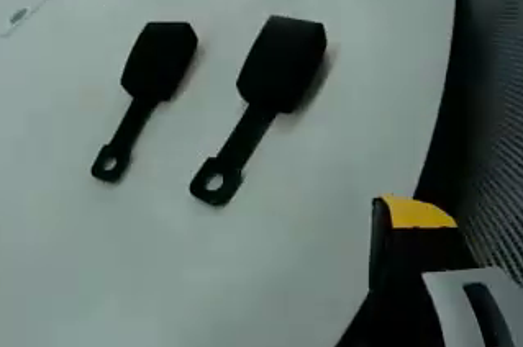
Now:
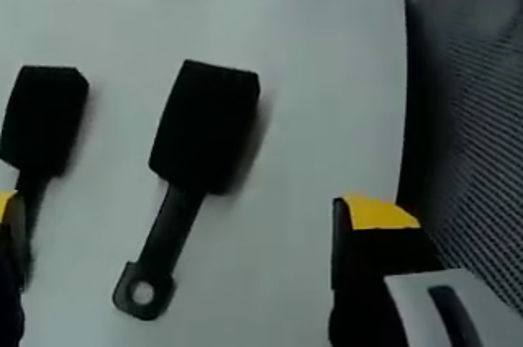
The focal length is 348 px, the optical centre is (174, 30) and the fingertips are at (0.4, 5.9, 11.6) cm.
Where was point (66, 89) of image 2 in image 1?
[179, 38]
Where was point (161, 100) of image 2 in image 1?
[250, 42]
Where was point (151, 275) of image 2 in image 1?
[224, 169]
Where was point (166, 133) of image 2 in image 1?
[250, 65]
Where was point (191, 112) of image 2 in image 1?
[271, 51]
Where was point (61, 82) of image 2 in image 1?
[176, 33]
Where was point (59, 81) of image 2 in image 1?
[175, 31]
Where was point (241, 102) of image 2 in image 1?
[311, 45]
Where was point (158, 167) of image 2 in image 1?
[242, 89]
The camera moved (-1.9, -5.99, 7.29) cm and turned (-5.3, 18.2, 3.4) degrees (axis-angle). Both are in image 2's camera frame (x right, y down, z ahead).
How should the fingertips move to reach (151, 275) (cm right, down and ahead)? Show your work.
Match in image 1: (224, 169)
Lens distortion: too large to triangulate
Estimated depth ≈ 15.3 cm
Right of the camera ≈ -1.2 cm
Down from the camera ≈ 13.2 cm
From the fingertips = (right, down, depth) - fingertips = (-1.2, 13.2, 15.3) - (0.4, 5.9, 11.6) = (-1.6, 7.3, 3.7) cm
Between the fingers? no
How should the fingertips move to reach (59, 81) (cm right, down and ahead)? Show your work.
Match in image 1: (175, 31)
Lens distortion: small
Corrected for the turn = (175, 31) rotated by (5.3, -18.2, -3.4) degrees = (60, 1)
Shift in y = 1 - 81 = -80 px
Pixels from centre = 1 - 30 = -29 px
Depth = (focal length * move down - pixels from centre * move ahead) / shift = (348 * (-5.99) - (-29) * 7.29) / (-80) = (-2084.52 - (-211.41)) / (-80) = -1873.11 / (-80) = 23.4 cm
Right of the camera ≈ -8.1 cm
Down from the camera ≈ 3.5 cm
From the fingertips = (right, down, depth) - fingertips = (-8.1, 3.5, 23.4) - (0.4, 5.9, 11.6) = (-8.5, -2.4, 11.8) cm
Between the fingers? no
